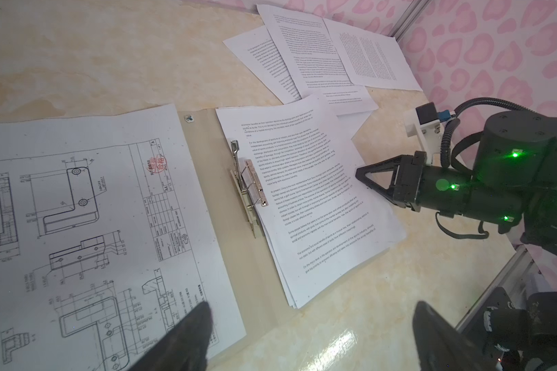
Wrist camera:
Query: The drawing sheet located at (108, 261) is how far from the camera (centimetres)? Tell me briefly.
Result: Estimated at 24.1 centimetres.
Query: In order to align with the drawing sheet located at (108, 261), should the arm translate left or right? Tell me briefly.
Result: left
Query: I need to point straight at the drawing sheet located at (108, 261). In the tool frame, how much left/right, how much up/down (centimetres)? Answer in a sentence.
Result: Move the gripper 21.1 centimetres left and 8.9 centimetres down.
